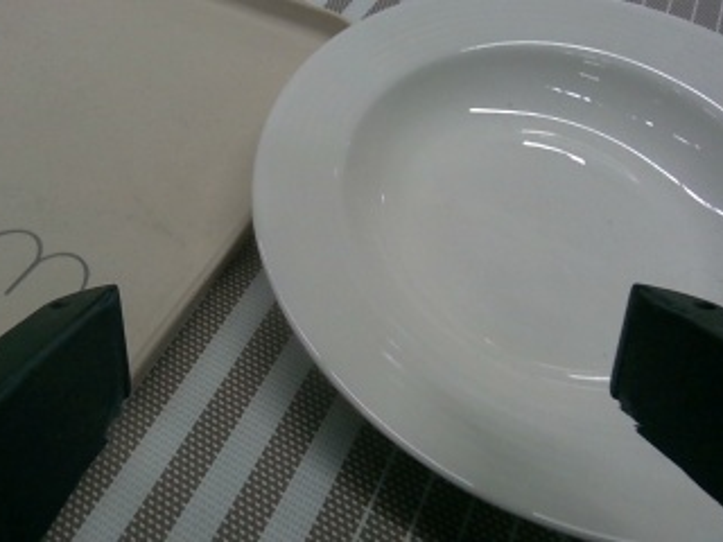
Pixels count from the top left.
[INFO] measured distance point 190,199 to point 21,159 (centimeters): 7.5
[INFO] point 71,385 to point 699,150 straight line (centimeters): 22.8
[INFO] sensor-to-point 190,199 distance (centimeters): 18.7
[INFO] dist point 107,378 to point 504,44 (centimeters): 19.8
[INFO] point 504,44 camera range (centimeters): 20.7
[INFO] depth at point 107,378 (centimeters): 7.8
